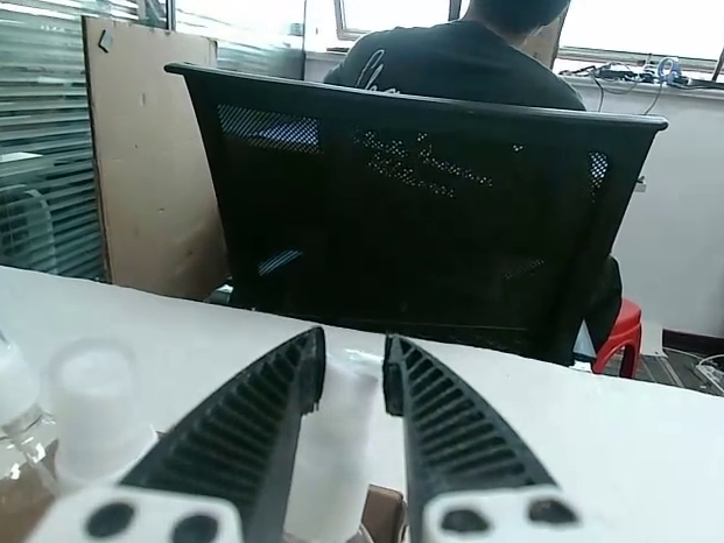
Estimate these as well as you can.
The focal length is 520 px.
How far away does pixel (x=237, y=290) sit from the point where this was shot? Answer: 28.7 inches
How far is pixel (x=131, y=166) from me, looking through this camera? Answer: 46.6 inches
Which is closest to the camera between pixel (x=667, y=69) and pixel (x=577, y=376)? Answer: Pixel (x=577, y=376)
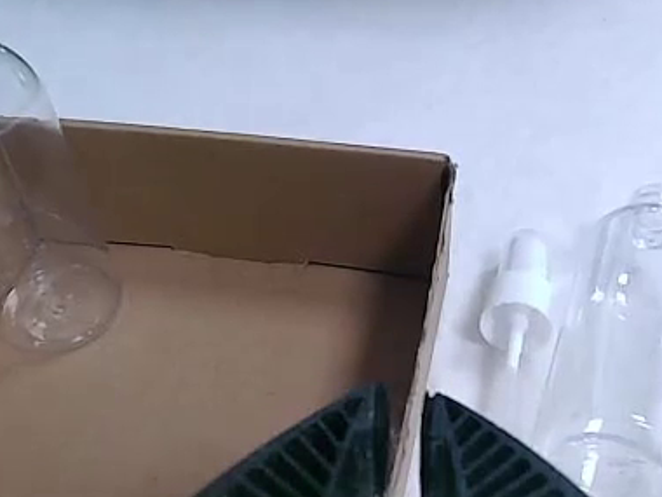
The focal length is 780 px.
How far away does the bottles at pixel (x=640, y=316) sit from the point where this was shot? Answer: 10.1 inches
How far is the cardboard box at pixel (x=265, y=203) from me, looking through this camera? Answer: 10.8 inches
Which is closest to the camera between pixel (x=204, y=28) and pixel (x=614, y=421)? Answer: Pixel (x=614, y=421)
